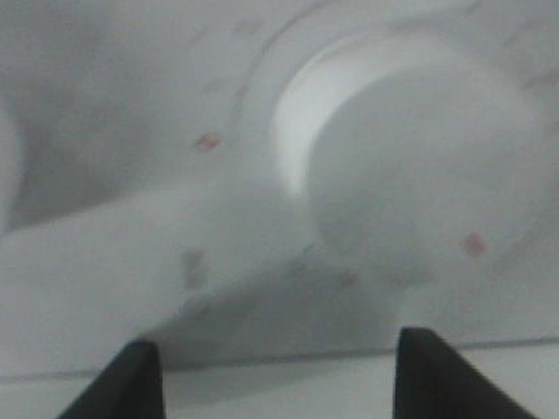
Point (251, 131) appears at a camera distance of 103 millimeters.
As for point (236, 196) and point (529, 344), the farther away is point (529, 344).
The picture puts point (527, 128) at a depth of 103 millimeters.
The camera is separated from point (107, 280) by 113 millimeters.
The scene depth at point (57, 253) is 110 millimeters.
